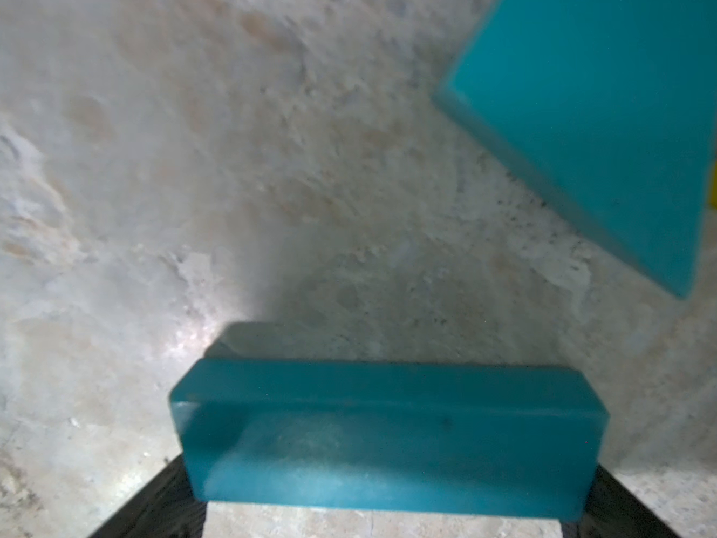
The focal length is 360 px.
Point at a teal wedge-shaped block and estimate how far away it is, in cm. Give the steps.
Position in the image: (328, 419)
Edge pixels: (175, 423), (599, 446)
Size in pixels = sqrt((599 - 175)**2 + (446 - 423)**2) = 425 px
True size ~ 8.9 cm
Depth = focal length * true size / size in pixels = 360 * 8.9 / 425 = 7.5 cm
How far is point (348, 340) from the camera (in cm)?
8.7
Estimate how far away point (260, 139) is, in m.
0.072
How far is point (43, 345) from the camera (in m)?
0.090
